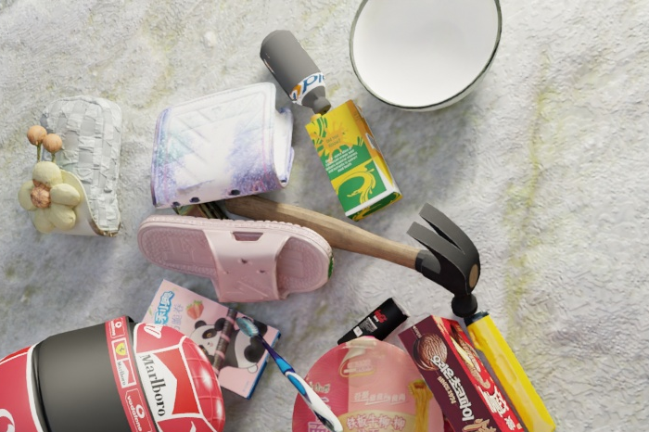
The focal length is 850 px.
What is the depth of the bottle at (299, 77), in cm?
96.5
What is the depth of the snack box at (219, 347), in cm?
99.1
